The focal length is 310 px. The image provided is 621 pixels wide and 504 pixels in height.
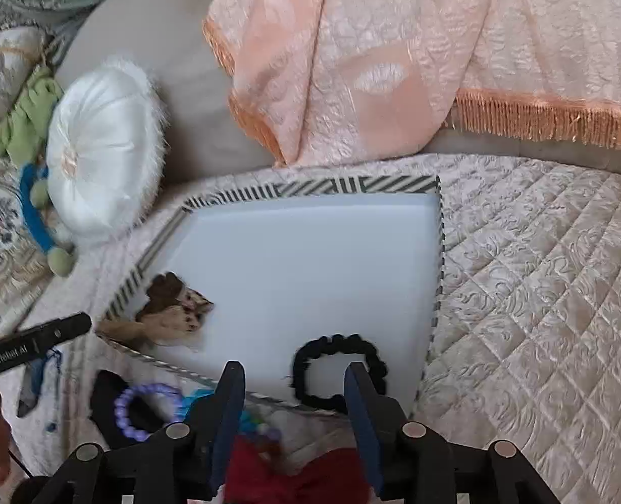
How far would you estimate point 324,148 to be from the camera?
1.405ft

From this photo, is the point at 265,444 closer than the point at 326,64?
Yes

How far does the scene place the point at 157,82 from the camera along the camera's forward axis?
18.27 inches

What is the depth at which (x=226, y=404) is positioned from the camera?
83mm

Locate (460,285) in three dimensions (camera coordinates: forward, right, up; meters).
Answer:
(0.230, 0.121, -0.024)

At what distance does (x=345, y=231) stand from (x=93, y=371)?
0.333 meters

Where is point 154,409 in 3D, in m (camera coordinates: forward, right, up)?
(0.223, -0.137, -0.136)

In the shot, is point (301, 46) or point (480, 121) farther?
point (301, 46)

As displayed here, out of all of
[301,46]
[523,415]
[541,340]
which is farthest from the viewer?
[301,46]

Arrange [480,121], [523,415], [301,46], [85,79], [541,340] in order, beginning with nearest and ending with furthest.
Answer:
1. [523,415]
2. [541,340]
3. [480,121]
4. [301,46]
5. [85,79]

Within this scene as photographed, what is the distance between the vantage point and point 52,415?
24.7 cm

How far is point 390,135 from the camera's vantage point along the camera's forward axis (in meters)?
0.372

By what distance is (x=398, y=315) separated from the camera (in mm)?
222

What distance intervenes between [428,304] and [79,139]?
62.0 centimetres

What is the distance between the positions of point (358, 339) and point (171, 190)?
0.533 metres

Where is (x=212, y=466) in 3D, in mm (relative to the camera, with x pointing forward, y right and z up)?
(61, -24, -52)

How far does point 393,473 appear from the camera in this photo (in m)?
0.060

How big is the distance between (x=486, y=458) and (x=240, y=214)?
1.242 ft

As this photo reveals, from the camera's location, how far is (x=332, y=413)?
15.4 cm

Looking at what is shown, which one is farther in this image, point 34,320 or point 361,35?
point 34,320

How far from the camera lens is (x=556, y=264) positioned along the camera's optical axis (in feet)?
0.683

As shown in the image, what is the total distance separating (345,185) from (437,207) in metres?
0.098

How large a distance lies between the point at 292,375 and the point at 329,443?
0.054 metres
